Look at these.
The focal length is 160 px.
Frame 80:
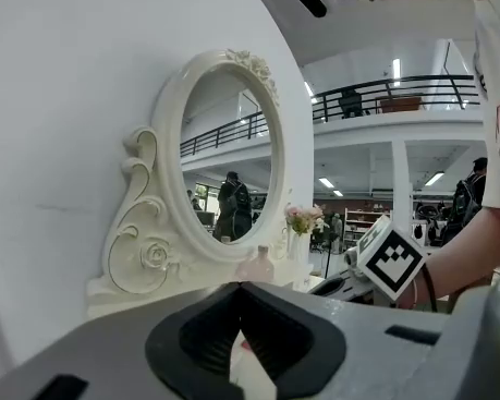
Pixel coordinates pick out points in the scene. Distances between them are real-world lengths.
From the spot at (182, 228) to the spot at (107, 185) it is 6.7 in.
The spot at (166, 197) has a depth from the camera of 11.6 in.
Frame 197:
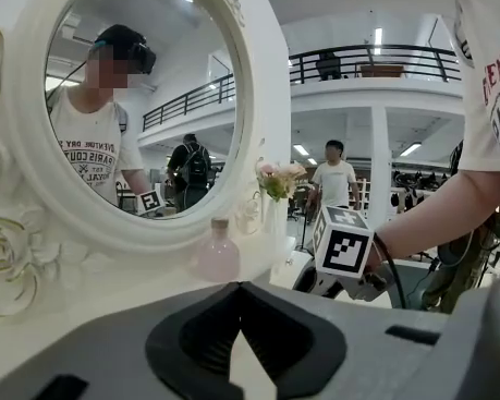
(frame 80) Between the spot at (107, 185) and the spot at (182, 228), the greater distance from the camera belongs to the spot at (182, 228).
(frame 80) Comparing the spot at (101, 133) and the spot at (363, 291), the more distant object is the spot at (101, 133).
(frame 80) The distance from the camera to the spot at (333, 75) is 144.6 in.
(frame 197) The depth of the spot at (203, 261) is 10.7 in.
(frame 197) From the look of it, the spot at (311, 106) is 102.8 in from the camera.
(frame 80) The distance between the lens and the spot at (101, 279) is 8.2 in.
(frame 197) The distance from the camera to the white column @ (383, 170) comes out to 81.3 in.
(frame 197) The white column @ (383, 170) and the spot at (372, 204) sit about 20.6 in from each other.
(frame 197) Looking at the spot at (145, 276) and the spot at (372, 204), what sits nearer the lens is the spot at (145, 276).
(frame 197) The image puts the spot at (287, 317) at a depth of 2.6 in.
